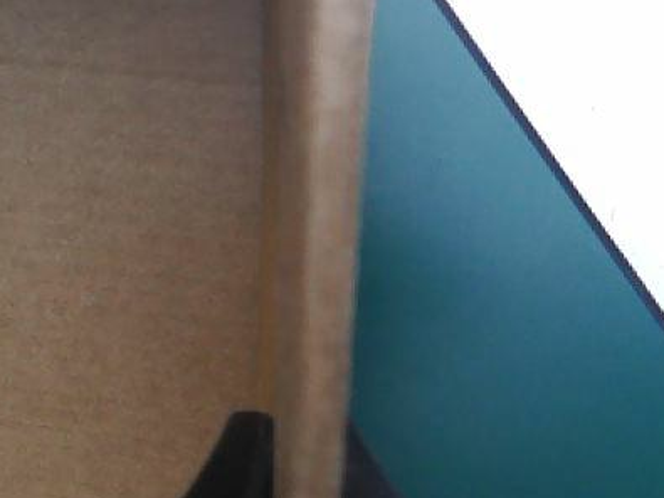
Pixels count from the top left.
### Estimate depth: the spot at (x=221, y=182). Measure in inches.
Around 6.4 inches.

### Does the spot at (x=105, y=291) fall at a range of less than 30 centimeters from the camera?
Yes

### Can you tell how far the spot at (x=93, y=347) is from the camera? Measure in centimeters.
16.9 centimeters from the camera.

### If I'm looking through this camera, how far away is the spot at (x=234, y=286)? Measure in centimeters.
16.7 centimeters from the camera.

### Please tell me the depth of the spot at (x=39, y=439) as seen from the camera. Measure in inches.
It's 6.8 inches away.

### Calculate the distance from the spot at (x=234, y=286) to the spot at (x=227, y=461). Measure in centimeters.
It's about 7.0 centimeters.

